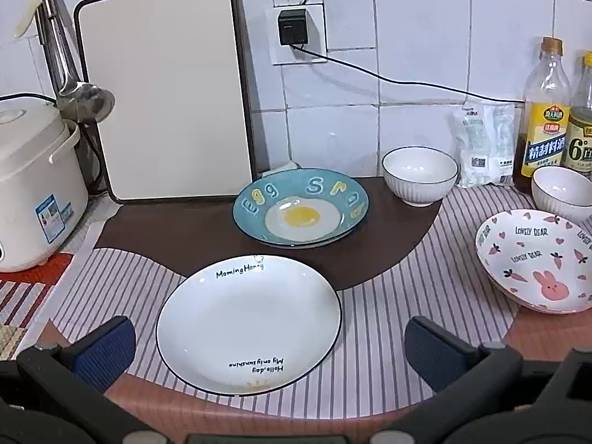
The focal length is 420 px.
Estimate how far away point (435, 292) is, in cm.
47.6
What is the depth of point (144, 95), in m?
0.641
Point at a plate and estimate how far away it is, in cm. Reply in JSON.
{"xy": [246, 325], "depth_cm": 47.4}
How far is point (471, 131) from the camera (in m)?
0.608
